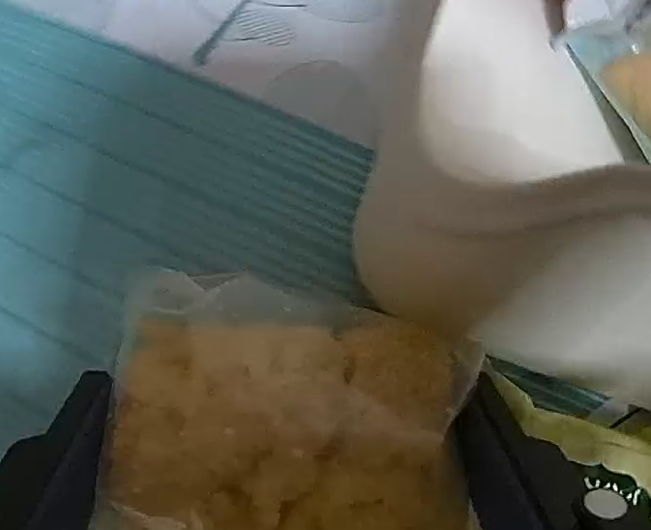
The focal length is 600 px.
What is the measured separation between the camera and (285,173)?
0.154 metres

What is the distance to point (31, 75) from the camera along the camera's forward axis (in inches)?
5.93

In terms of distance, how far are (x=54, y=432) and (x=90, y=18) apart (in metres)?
0.131

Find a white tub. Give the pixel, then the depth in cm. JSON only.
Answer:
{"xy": [474, 146], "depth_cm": 16.7}

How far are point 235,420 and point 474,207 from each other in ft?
0.178

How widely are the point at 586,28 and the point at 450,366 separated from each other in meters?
0.156

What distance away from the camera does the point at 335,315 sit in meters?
0.114

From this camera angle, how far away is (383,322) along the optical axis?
114mm

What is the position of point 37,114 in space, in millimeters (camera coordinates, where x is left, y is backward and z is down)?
(79, -146, -41)

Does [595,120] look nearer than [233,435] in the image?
No

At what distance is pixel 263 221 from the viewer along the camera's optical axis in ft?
0.483

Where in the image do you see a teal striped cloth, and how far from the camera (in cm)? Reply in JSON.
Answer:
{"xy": [11, 196], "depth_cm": 13.5}

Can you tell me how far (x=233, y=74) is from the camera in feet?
0.539

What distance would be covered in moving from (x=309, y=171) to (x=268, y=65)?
3.8 centimetres

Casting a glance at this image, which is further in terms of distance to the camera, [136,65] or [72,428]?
[136,65]

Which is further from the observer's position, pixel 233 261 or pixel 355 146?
pixel 355 146

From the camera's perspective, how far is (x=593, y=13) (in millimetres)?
194

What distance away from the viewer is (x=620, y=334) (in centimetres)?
10.6

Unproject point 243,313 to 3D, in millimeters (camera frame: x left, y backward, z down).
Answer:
(15, -112, 9)
